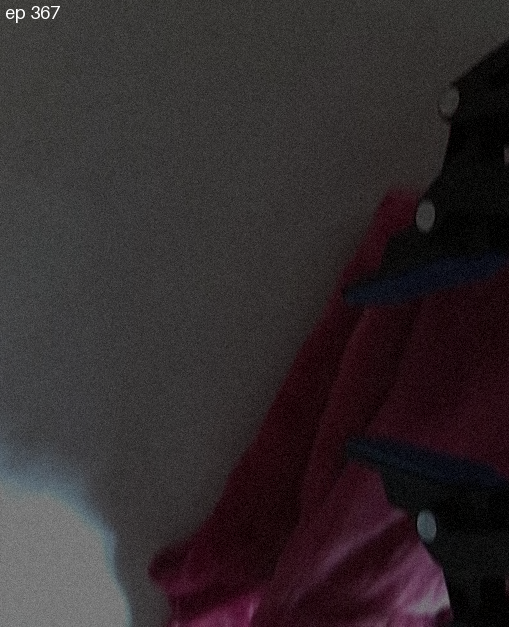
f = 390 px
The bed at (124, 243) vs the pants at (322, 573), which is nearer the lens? That would be the pants.
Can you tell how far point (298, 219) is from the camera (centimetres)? The depth is 19.0cm.
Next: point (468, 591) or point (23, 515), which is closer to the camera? It looks like point (468, 591) is nearer.
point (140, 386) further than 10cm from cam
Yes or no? Yes.
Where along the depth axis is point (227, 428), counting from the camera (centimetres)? It's about 22.5cm away.
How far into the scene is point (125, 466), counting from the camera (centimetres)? About 25.2cm from the camera.
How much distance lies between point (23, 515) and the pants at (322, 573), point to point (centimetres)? Just about 31.1cm.
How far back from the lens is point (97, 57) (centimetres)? 18.7cm, roughly.
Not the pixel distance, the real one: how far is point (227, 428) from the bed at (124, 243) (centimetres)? I'd say 12.3cm.
